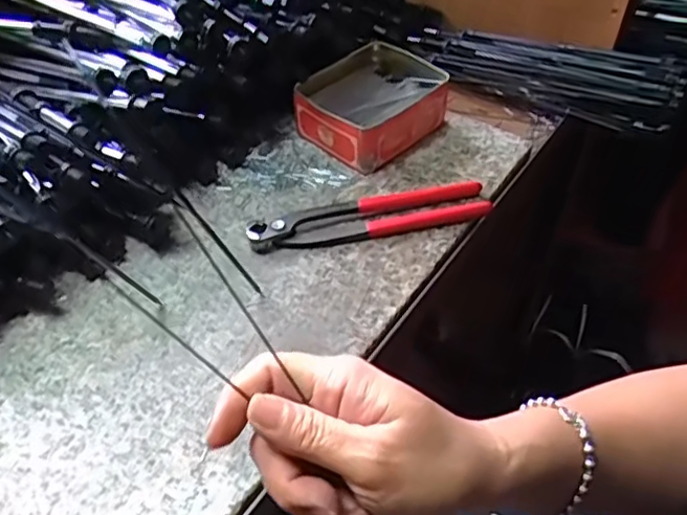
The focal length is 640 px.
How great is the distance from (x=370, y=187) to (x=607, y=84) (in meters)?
0.260

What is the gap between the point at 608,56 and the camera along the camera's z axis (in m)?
0.631

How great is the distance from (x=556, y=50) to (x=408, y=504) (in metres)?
0.543

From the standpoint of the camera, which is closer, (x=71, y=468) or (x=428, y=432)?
(x=428, y=432)

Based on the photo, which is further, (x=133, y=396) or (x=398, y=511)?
(x=133, y=396)

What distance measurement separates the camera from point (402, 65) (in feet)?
2.049

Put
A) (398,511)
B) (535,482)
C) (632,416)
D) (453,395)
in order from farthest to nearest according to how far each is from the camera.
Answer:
(453,395) > (632,416) > (535,482) > (398,511)

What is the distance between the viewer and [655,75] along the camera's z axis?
62.1cm

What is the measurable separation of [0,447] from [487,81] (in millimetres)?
550

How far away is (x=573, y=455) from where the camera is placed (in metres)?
0.299

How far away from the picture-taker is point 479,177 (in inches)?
22.31

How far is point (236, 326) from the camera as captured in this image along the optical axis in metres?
0.458

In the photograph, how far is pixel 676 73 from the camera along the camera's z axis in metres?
0.620

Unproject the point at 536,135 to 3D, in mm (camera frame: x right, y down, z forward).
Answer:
(194, -122, 639)

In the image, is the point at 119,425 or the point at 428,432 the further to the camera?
the point at 119,425

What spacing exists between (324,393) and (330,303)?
0.205m

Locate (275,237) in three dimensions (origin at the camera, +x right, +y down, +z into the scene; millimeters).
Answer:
(-53, -16, 502)

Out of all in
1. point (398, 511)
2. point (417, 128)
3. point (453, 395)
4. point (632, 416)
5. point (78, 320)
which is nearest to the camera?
point (398, 511)

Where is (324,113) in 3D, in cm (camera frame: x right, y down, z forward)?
(-1.7, -12.5, 55.2)

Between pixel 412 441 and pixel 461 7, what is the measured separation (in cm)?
68.5

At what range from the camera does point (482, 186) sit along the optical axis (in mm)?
540

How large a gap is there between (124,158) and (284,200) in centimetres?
13.6

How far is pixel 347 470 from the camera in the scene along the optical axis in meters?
0.252
